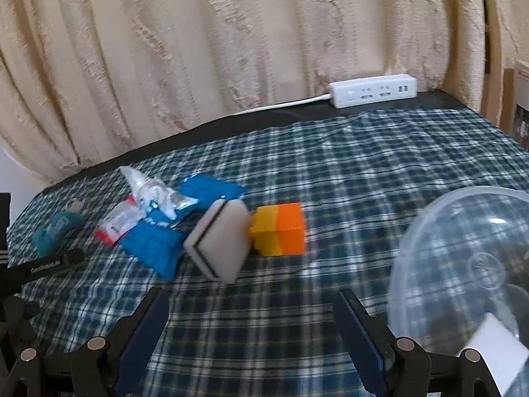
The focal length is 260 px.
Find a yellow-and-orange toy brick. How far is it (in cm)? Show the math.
Location: (278, 226)
Edges: (249, 231), (304, 228)
Size in pixels = √((304 − 249)² + (231 − 228)²) = 55 px
Physical size ≈ 4.4 cm
Distance = focal length × physical size ÷ size in pixels = 260 × 4.4 ÷ 55 = 20.8 cm
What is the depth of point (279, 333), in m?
0.167
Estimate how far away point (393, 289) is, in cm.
13.3
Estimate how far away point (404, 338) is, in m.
0.071
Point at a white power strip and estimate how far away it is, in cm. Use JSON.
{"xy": [399, 86], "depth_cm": 38.7}
